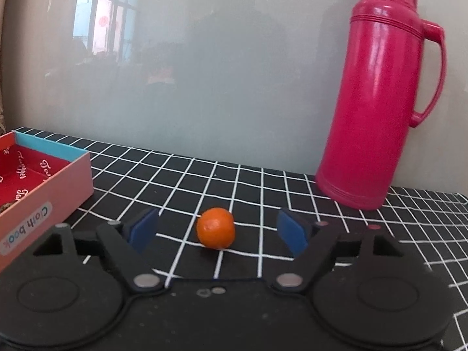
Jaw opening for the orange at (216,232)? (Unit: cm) 3.7 cm
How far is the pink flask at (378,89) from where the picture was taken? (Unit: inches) 11.0 in
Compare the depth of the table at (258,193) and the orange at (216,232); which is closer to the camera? the orange
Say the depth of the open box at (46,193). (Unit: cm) 18.9 cm
